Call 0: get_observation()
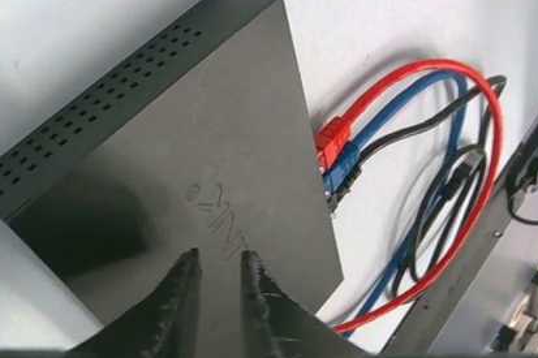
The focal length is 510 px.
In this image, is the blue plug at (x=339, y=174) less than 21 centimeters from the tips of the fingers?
Yes.

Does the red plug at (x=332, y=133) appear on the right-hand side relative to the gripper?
Yes.

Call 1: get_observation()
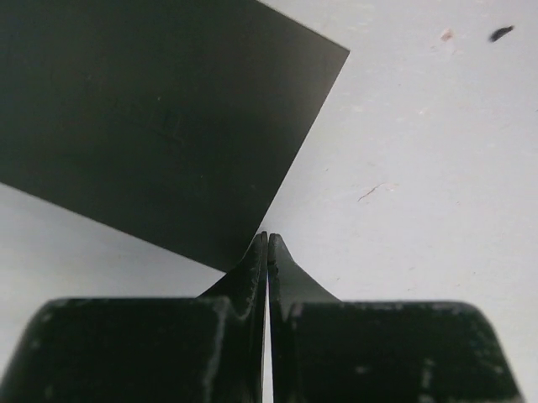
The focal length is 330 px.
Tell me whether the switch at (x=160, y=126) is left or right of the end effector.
Left.

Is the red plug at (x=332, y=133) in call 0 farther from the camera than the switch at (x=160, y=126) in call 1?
Yes.

